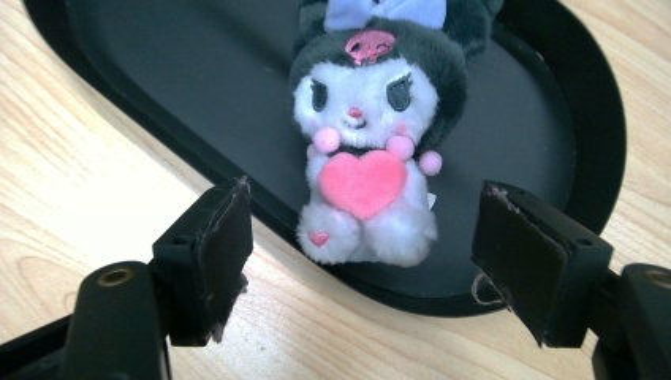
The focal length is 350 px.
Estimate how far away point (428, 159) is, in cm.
13.5
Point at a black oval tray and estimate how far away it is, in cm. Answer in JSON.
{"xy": [185, 59], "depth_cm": 17.7}
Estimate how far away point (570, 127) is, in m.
0.172
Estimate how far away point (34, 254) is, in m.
0.170
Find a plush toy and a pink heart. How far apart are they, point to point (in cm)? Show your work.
Plush toy: at (385, 51), depth ≈ 12.4 cm
Pink heart: at (361, 182), depth ≈ 12.0 cm
Offset in the image plane ≈ 4.9 cm
Depth offset = 12.4 − 12.0 = 0.4 cm
Total distance = √(offset in the image plane² + depth offset²) = √(4.9² + 0.4²) = 4.9 cm
